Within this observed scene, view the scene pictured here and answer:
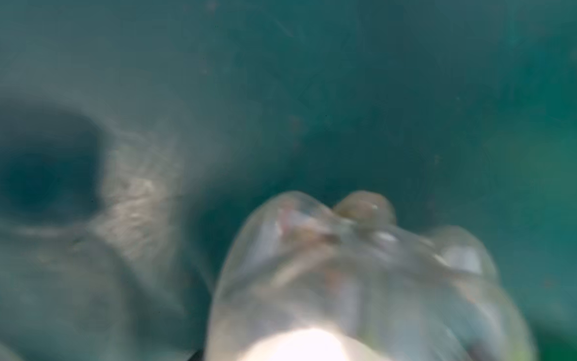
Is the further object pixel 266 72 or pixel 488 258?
pixel 488 258

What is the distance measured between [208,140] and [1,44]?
4.7 centimetres

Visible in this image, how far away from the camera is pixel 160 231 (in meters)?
0.097

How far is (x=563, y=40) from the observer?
86mm

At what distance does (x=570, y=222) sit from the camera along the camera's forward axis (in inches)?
4.17

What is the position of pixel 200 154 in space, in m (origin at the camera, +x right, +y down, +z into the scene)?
(-0.022, -0.007, 0.091)

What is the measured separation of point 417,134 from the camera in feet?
0.305

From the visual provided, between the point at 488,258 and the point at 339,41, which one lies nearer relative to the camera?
the point at 339,41

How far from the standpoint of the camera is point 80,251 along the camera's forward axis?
0.097 metres

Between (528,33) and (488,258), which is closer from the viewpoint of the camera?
(528,33)

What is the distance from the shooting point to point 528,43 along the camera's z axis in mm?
86

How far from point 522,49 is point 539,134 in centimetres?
2.7

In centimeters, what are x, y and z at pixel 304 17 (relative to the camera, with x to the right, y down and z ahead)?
(0.5, -3.8, 8.2)

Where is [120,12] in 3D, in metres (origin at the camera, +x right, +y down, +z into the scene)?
(-0.038, -0.036, 0.080)

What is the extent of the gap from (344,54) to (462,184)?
5.4cm

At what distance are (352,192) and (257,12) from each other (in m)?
0.052

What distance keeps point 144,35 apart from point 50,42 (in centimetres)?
2.0

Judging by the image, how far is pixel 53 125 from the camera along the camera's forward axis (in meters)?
0.087

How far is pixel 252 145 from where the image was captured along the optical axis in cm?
9.1

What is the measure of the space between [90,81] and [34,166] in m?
0.024

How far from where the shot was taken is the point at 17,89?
0.084 metres
